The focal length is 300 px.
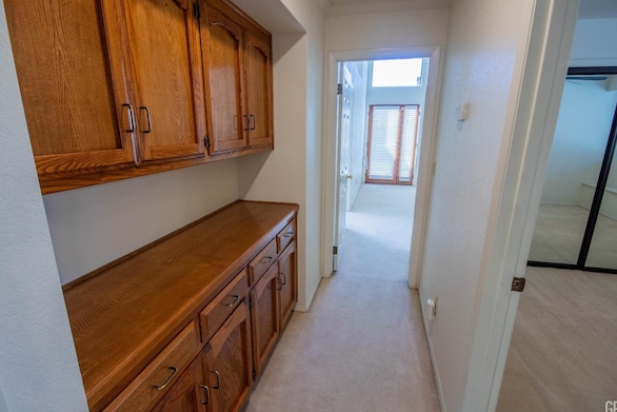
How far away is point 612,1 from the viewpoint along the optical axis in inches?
90.8

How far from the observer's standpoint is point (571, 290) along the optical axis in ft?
9.04

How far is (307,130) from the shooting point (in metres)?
2.13

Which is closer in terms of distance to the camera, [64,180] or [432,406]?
[64,180]

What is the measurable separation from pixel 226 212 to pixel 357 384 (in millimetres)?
1350

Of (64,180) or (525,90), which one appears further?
(525,90)

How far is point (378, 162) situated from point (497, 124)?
22.1 feet

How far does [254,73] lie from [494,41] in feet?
4.13

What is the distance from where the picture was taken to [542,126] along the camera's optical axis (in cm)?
94

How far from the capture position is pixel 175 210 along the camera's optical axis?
5.37ft

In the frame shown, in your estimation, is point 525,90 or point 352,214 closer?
point 525,90

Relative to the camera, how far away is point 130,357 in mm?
784

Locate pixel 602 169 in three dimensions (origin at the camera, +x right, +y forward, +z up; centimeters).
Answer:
(289, 291, 36)

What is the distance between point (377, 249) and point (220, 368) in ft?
9.06

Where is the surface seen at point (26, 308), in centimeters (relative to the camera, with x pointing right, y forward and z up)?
(-44, 47, -16)

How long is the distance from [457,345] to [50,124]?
5.71 ft

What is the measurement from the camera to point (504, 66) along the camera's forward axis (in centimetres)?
108

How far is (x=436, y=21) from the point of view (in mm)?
2259

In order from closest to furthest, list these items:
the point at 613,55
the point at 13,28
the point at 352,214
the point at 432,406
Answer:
the point at 13,28 → the point at 432,406 → the point at 613,55 → the point at 352,214

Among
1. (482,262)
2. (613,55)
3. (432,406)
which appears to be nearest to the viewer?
(482,262)

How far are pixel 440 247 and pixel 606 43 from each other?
260 cm

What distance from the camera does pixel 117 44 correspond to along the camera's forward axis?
910 millimetres

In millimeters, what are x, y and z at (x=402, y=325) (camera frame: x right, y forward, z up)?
(733, 2308, -925)
